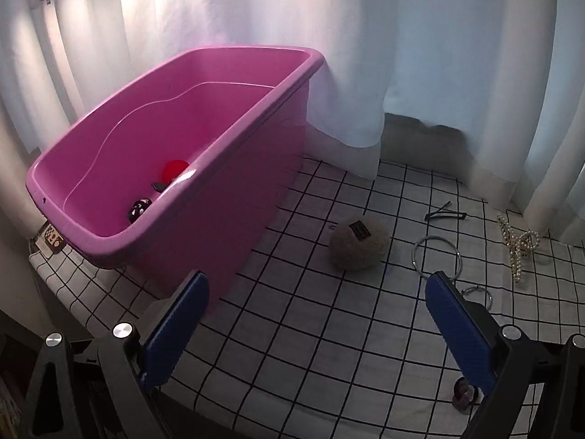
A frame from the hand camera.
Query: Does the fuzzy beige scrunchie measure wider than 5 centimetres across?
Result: Yes
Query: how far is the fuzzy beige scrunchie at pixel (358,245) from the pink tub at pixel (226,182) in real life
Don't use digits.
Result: Sixteen centimetres
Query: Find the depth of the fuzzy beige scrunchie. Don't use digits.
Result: Thirty-one centimetres
